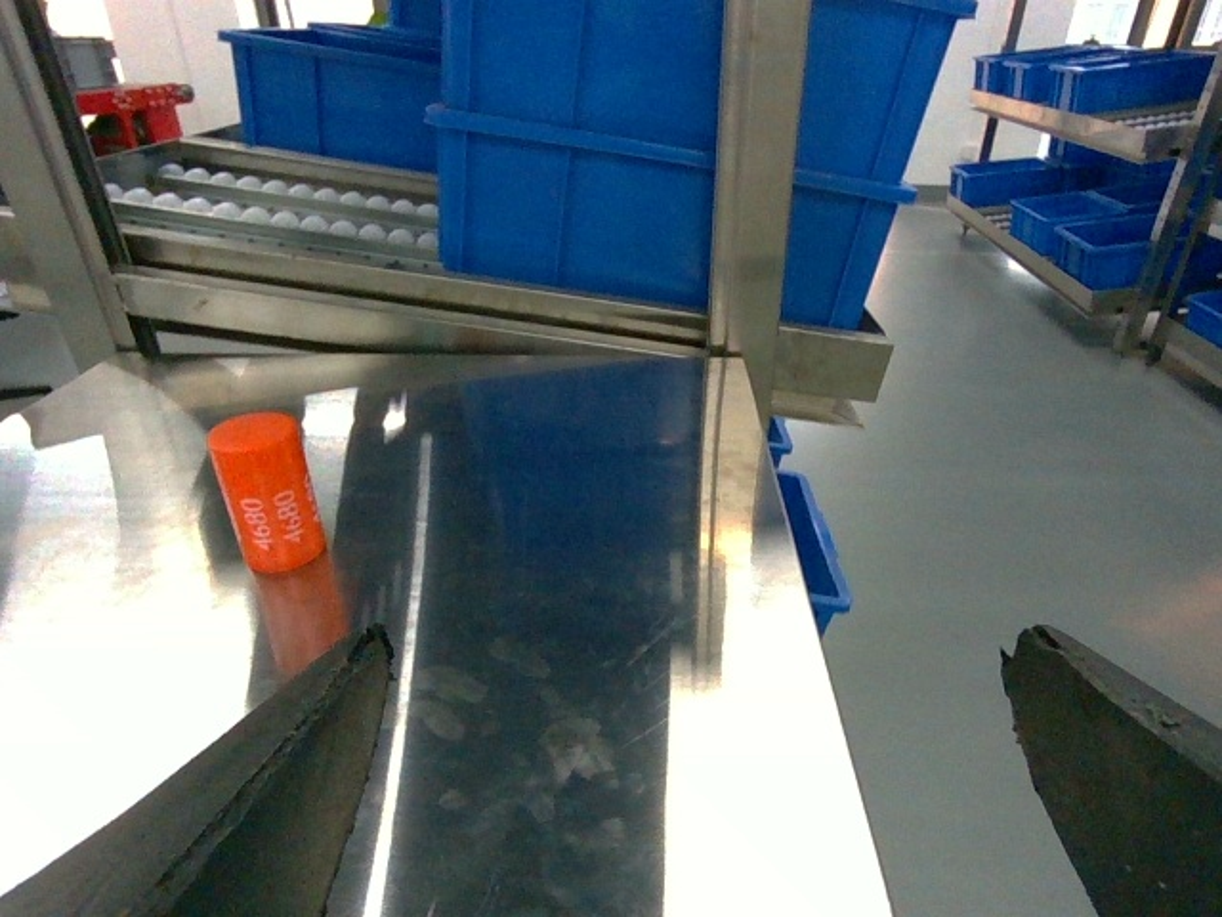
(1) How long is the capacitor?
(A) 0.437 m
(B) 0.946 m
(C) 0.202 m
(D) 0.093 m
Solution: (D)
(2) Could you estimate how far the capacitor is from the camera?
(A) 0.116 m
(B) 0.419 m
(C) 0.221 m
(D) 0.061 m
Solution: (B)
